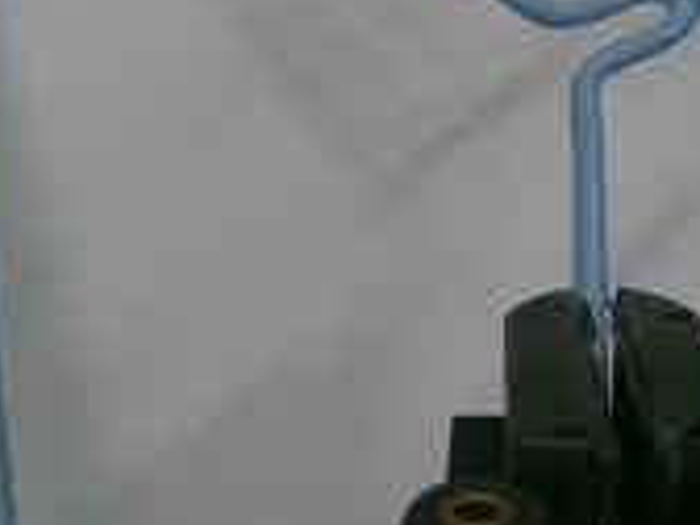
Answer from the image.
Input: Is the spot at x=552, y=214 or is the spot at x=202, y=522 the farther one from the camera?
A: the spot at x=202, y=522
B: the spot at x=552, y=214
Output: B
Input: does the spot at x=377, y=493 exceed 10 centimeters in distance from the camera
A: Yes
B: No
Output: A
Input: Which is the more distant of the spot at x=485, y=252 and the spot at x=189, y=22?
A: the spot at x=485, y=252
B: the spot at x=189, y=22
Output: B
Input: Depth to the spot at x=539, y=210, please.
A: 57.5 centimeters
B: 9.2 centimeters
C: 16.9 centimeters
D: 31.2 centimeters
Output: C
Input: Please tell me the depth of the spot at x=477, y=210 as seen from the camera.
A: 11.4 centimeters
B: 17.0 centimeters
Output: B
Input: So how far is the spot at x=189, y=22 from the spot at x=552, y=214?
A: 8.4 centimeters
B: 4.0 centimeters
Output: A
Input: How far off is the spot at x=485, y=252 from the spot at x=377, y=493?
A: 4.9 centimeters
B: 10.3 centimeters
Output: A
